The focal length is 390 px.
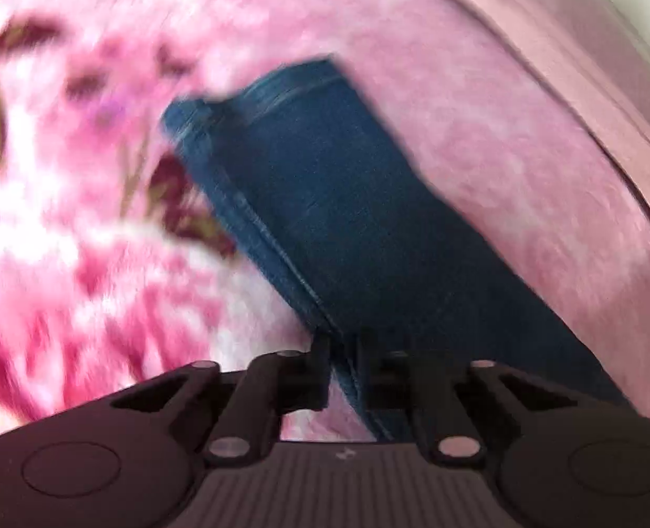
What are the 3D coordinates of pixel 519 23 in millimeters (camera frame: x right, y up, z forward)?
(281, 350, 442)

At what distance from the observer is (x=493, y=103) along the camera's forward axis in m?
0.295

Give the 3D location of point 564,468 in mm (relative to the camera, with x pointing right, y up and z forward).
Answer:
(39, -35, 50)

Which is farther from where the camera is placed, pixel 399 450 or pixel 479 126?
pixel 479 126

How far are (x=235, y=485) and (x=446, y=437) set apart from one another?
0.038 meters

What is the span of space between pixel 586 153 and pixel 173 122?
1.483 ft

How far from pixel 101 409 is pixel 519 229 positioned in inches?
9.65

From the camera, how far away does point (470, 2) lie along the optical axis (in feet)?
1.343

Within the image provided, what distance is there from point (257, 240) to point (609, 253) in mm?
333

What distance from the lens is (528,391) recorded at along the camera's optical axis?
0.261 feet

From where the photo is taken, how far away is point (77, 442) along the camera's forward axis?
0.056 meters

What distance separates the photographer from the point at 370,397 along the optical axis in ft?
0.316

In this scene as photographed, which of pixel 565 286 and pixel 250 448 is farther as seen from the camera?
pixel 565 286

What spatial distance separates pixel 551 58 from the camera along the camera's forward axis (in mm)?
444

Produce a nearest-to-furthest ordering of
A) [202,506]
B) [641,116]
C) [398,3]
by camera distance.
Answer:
[202,506] < [398,3] < [641,116]

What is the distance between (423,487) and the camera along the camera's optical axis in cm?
5.3

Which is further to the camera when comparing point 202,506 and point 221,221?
point 221,221

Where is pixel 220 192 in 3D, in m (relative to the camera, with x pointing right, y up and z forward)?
(-0.046, 0.031, 0.167)

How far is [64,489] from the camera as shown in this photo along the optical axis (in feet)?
0.145

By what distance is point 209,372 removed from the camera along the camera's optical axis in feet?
0.298

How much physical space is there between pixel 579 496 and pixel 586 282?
0.886 feet

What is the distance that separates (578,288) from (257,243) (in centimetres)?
23.2

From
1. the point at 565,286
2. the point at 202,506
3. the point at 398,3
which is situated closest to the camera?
the point at 202,506
